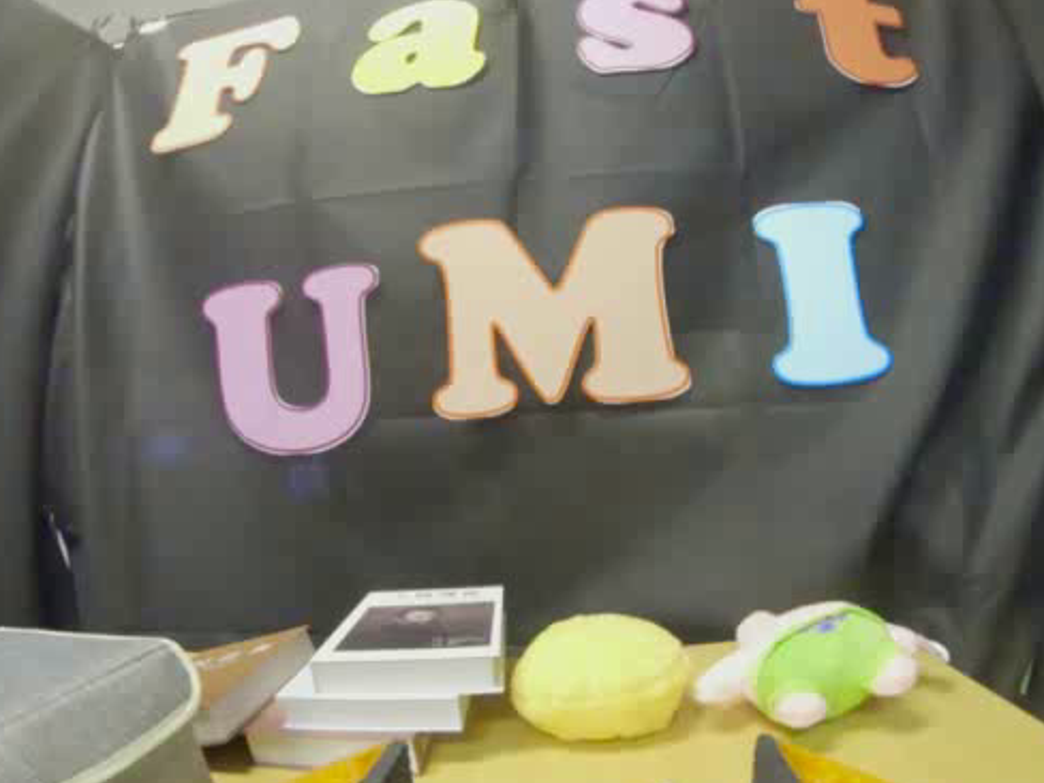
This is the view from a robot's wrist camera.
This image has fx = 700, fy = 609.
If the robot clears objects from right to left in the image, which does it pick first, the green plush toy at (818, 659) or the yellow round toy at (600, 674)?
=> the green plush toy
After rotating the picture half a turn, is the green plush toy at (818, 659) on the left or right of the yellow round toy at (600, 674)?
=> left
Pulling the grey storage box at (58, 781) to centre it in the picture: is the trailing edge its right or left side?
=> left
